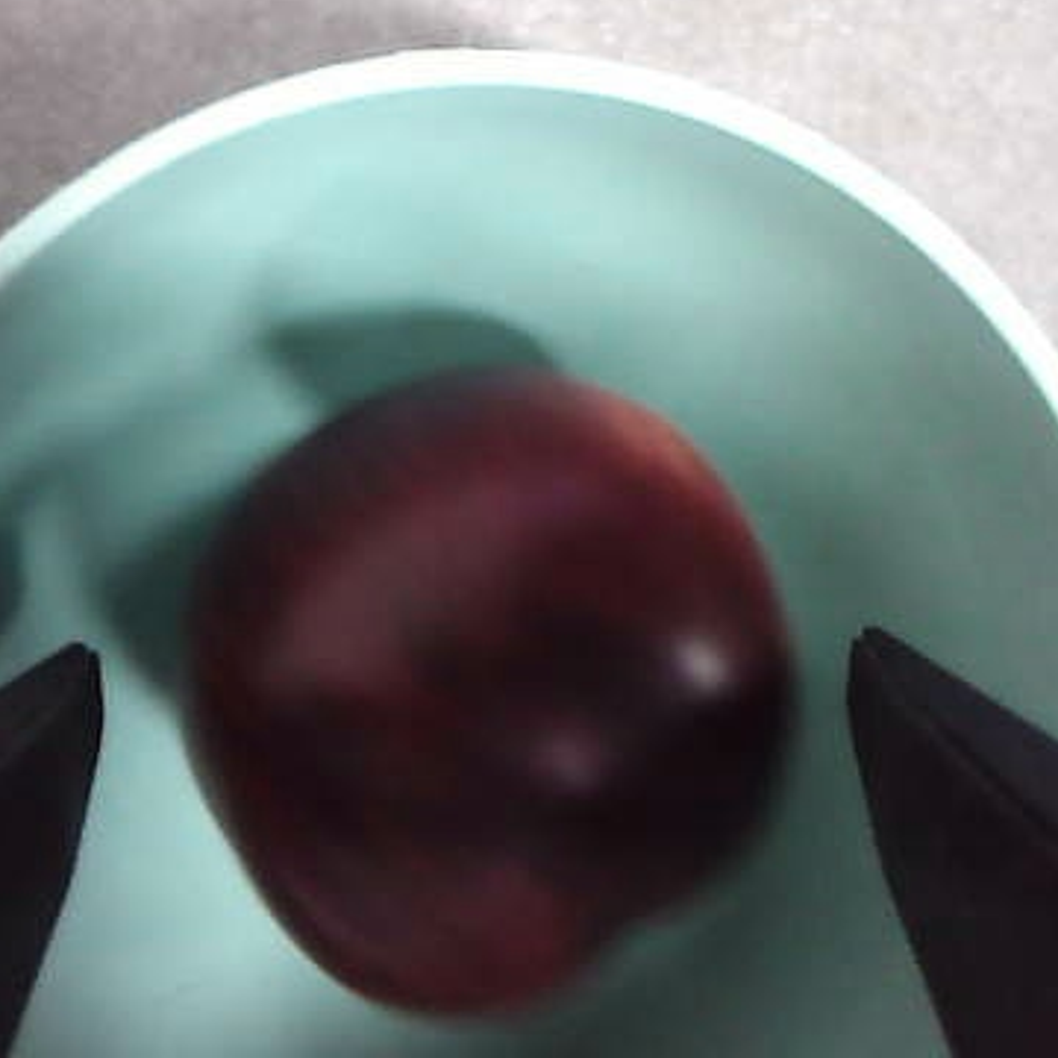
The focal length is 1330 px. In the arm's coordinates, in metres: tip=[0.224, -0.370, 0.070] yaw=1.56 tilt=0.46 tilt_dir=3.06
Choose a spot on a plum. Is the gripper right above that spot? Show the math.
Plum: pixel (489, 689)
Where the gripper would land: (491, 675)
Error right in the picture: about -0.001 m
Error up in the picture: about 0.001 m
Picture right, in the arm's axes = (cos(yaw), sin(yaw)) = (cos(1.56), sin(1.56)) = (0.011, 1.000)
Picture up, in the arm's axes = (-sin(yaw), cos(yaw)) = (-1.000, 0.011)
Move = error right * picture right + error up * picture up = -0.001 * (0.011, 1.000) + 0.001 * (-1.000, 0.011) = (-0.001, -0.001) m
New position = tip + move = (0.224, -0.370) + (-0.001, -0.001) = (0.223, -0.371) m
Length of the move = sqrt((-0.001)^2 + (-0.001)^2) = 0.001 m
Lined up (within 0.02 m)? 0.001 < 0.02, so yes
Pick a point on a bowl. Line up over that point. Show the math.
Bowl: pixel (900, 412)
Where the gripper would land: (491, 675)
Error right in the picture: about 0.044 m
Error up in the picture: about 0.025 m
Picture right, in the arm's axes = (cos(yaw), sin(yaw)) = (cos(1.56), sin(1.56)) = (0.011, 1.000)
Picture up, in the arm's axes = (-sin(yaw), cos(yaw)) = (-1.000, 0.011)
Move = error right * picture right + error up * picture up = 0.044 * (0.011, 1.000) + 0.025 * (-1.000, 0.011) = (-0.025, 0.044) m
New position = tip + move = (0.224, -0.370) + (-0.025, 0.044) = (0.199, -0.326) m
Length of the move = sqrt((-0.025)^2 + 0.044^2) = 0.051 m
Lined up already (within 0.02 m)? 0.051 >= 0.02, so no
